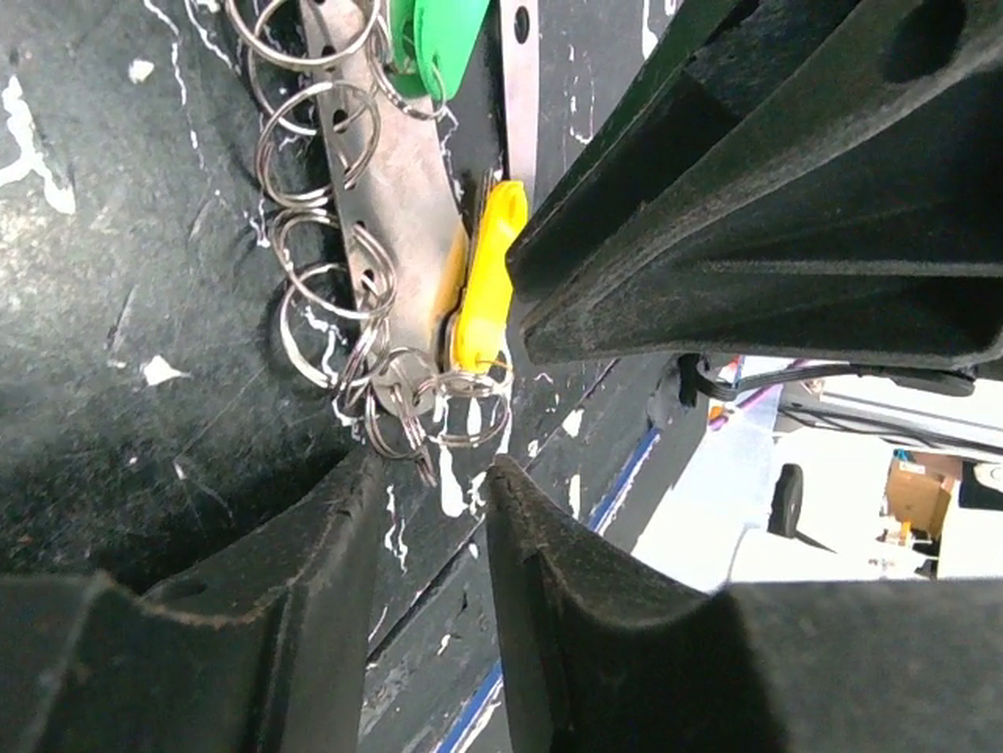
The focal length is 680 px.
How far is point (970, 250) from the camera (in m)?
0.10
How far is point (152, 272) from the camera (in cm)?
10.0
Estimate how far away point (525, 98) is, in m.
0.17
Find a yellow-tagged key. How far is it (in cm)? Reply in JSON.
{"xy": [483, 317], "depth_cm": 16.9}
